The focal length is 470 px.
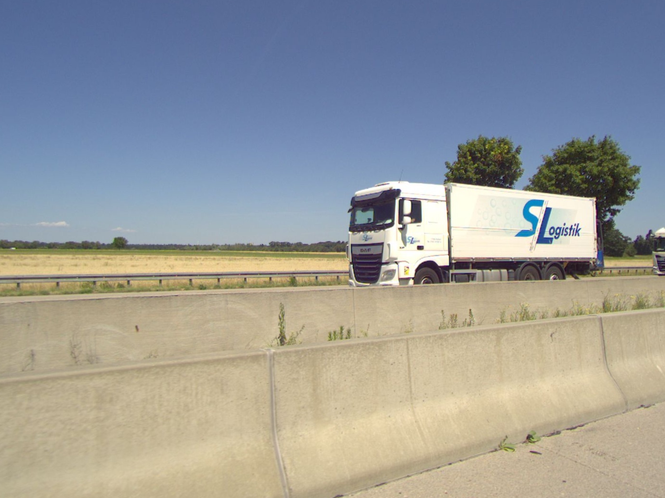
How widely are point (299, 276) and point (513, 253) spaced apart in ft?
46.6

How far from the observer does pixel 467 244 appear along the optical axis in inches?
599

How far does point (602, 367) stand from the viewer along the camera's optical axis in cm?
458

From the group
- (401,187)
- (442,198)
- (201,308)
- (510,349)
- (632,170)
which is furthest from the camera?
(632,170)

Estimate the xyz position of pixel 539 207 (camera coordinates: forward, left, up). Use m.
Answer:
(17.20, -7.49, 1.45)

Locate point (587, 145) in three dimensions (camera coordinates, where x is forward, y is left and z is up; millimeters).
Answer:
(41237, -22056, 8587)

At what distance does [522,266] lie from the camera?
659 inches

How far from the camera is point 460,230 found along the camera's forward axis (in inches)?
594

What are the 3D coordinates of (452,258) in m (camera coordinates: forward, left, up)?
(14.79, -3.71, -0.29)

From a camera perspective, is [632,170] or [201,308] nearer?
[201,308]

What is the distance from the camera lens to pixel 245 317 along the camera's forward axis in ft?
16.6

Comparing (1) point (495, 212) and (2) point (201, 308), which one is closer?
(2) point (201, 308)

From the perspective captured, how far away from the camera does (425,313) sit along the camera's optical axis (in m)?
6.41

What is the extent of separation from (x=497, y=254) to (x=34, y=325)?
46.9ft

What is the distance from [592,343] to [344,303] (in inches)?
103

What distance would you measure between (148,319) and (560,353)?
151 inches

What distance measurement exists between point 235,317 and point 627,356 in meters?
4.05

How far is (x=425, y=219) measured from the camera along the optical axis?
14826 millimetres

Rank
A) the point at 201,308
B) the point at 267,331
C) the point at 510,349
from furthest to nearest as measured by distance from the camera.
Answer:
the point at 267,331, the point at 201,308, the point at 510,349

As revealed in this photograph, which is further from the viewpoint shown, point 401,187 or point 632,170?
point 632,170

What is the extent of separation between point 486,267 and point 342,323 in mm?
11295

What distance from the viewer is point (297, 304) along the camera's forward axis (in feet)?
17.8

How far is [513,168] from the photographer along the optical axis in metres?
35.8
